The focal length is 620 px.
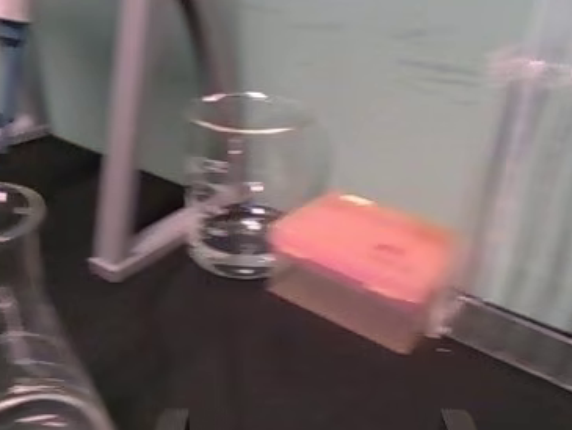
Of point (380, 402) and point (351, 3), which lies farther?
point (351, 3)

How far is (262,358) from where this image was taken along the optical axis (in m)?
0.379

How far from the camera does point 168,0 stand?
40.7cm

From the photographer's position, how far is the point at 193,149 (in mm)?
428

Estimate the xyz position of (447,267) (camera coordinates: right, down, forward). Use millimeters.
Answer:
(104, 34, 399)

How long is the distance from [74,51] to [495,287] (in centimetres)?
46.6

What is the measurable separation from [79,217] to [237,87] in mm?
174

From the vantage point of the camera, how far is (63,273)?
447 millimetres

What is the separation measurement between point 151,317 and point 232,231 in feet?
0.271

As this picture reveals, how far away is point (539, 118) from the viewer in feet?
1.260

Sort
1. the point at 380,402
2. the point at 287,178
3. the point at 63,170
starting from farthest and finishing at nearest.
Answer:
the point at 63,170 > the point at 287,178 > the point at 380,402

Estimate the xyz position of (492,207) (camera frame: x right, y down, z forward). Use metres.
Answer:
(0.143, -0.005, 0.425)

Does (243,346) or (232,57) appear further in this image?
(232,57)

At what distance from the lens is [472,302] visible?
0.446 m

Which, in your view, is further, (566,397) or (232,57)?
(232,57)

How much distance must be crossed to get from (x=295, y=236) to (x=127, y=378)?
142 mm

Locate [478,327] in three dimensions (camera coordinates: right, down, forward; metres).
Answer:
(0.132, 0.077, 0.421)

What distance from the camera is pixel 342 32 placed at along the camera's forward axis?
1.472 ft

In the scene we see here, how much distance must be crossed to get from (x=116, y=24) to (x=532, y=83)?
0.386 metres

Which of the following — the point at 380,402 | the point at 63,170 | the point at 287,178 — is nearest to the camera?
the point at 380,402

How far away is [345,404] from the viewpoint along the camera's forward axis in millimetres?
348

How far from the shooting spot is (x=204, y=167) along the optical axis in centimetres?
42.4

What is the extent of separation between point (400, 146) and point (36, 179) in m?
0.348
